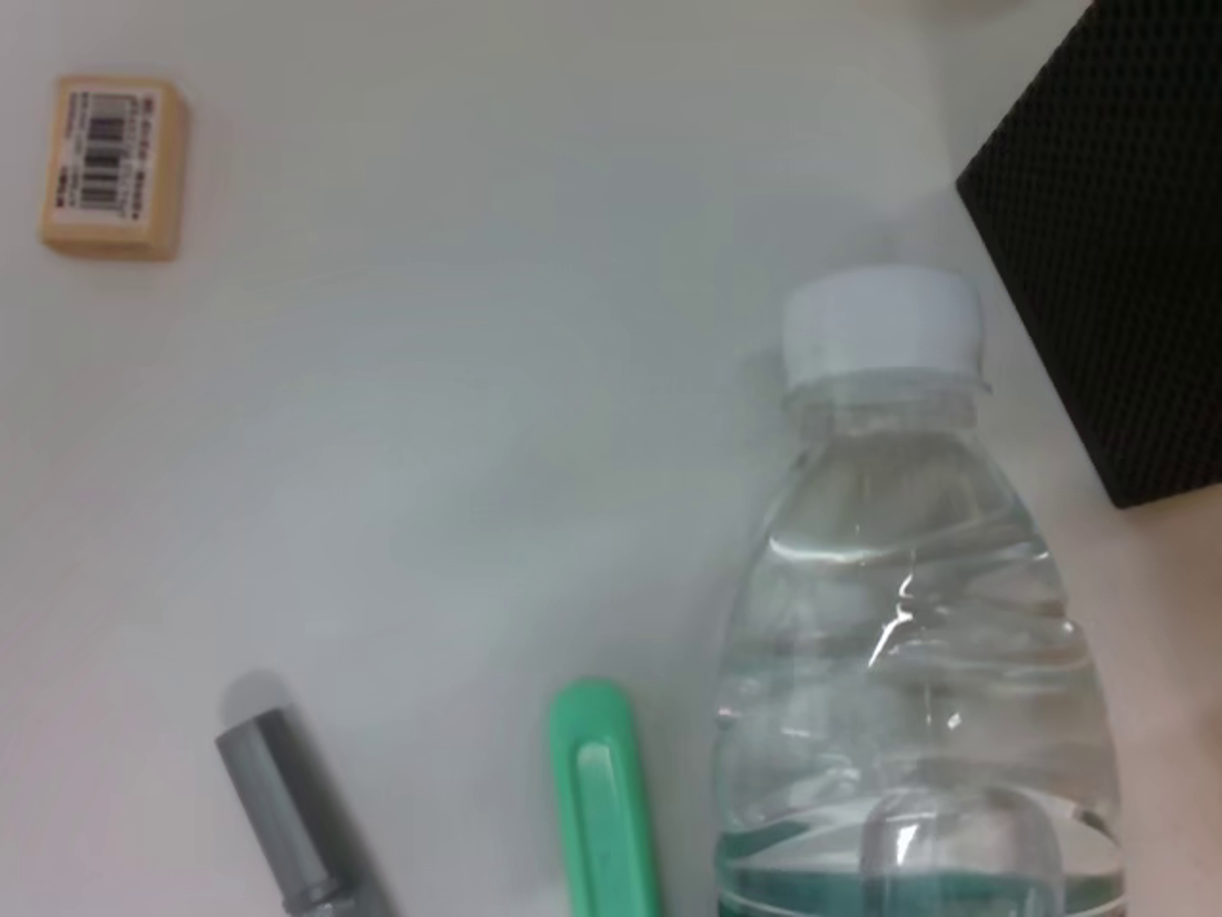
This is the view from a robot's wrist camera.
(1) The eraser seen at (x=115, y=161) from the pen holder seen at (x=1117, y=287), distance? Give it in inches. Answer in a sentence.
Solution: distance from the eraser to the pen holder is roughly 6.9 inches
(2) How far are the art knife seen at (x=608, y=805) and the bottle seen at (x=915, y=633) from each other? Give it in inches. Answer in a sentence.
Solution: The distance from the art knife to the bottle is 2.4 inches.
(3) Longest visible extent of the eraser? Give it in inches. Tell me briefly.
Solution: In real life, the eraser is about 1.3 inches long.
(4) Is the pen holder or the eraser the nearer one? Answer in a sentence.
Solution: The nearer to the camera, of the pen holder and the eraser, is the pen holder.
